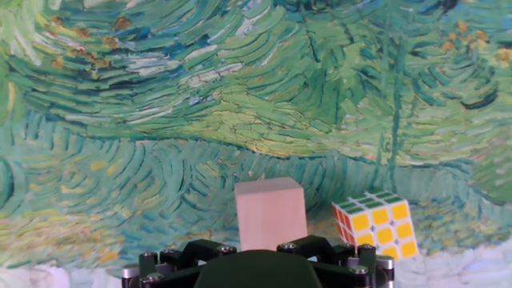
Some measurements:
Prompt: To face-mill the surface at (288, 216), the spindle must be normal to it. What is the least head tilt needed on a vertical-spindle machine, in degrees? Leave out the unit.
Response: 3

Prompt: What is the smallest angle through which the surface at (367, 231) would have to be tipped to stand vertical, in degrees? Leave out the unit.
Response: 87

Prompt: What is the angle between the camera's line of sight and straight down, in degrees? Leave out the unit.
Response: 8

